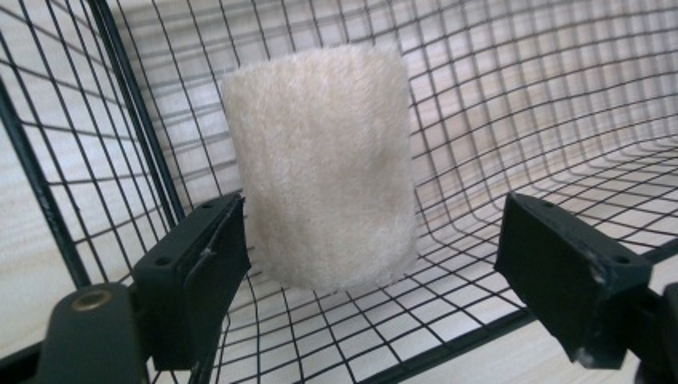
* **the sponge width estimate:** 5.4 centimetres
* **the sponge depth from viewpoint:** 10.0 centimetres
